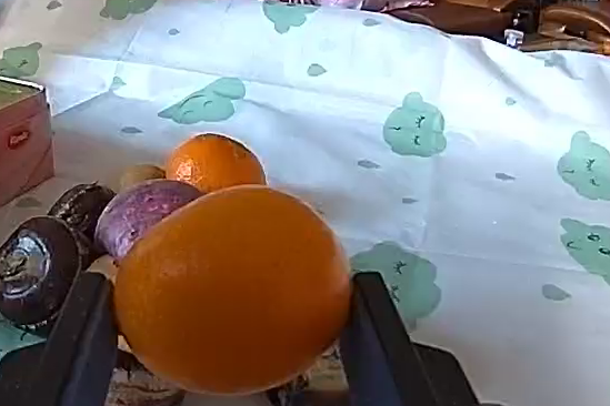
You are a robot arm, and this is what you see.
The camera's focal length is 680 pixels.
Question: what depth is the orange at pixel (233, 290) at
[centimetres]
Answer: 10.1 cm

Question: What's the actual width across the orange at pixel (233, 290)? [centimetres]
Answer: 3.8 cm

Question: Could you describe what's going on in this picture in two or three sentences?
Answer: A gripper with dark jaws is holding a round orange fruit above a white cloth printed with green cartoon faces. Behind it sit another orange fruit, a purple item and some dark, rounded produce. A reddish box is at the left edge, and some brown things are visible beyond the cloth at the top right.

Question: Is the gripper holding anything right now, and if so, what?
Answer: Yes, it is holding an orange.

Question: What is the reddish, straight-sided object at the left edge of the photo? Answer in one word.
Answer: Box

